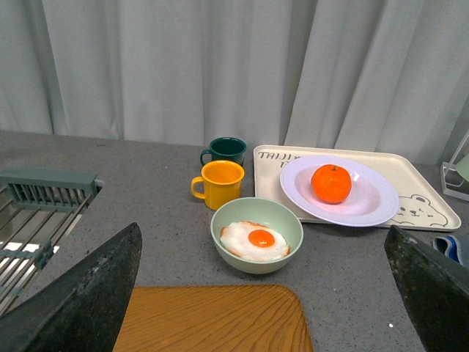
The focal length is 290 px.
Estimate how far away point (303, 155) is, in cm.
71.8
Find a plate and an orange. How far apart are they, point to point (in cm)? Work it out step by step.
Plate: at (371, 202), depth: about 57.5 cm
Orange: at (331, 181), depth: about 54.1 cm
Difference in the image plane: about 10.0 cm
Depth difference = 57.5 - 54.1 = 3.4 cm
Total distance = sqrt(difference in the image plane^2 + depth difference^2) = sqrt(10.0^2 + 3.4^2) = 10.6 cm
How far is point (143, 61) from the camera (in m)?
0.636
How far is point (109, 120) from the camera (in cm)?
73.2
